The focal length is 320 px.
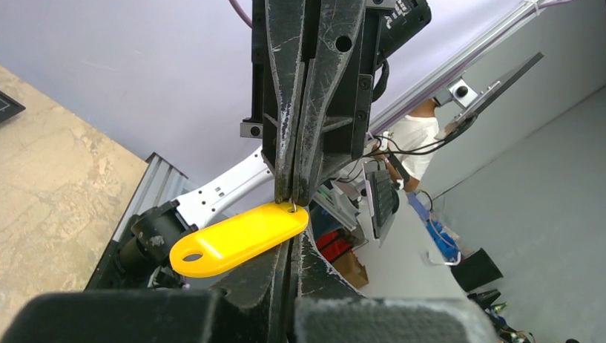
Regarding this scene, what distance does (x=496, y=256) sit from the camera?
2.433 metres

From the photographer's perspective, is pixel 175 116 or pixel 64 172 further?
pixel 175 116

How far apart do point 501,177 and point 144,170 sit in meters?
2.961

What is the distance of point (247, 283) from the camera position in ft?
0.255

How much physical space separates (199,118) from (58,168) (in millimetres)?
282

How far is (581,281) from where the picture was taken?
2.018 m

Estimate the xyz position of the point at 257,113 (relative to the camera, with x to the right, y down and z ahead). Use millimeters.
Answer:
(-28, -36, 202)

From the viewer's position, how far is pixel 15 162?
1.636 feet

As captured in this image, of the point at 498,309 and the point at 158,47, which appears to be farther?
the point at 498,309

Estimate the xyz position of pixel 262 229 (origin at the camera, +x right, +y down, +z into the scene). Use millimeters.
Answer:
(-15, 22, 121)

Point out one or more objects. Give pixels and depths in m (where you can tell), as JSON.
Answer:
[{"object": "thin wire keyring", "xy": [294, 207]}, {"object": "yellow plastic key tag", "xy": [239, 237], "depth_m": 0.119}]

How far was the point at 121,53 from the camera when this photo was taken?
631 mm

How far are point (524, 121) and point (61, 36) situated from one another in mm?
3190

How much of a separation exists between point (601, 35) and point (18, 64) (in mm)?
3395

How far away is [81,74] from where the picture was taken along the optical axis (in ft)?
2.110

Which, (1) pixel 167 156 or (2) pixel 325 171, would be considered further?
(1) pixel 167 156

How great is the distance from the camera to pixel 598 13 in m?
2.262

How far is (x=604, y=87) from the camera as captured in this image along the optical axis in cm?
266.0
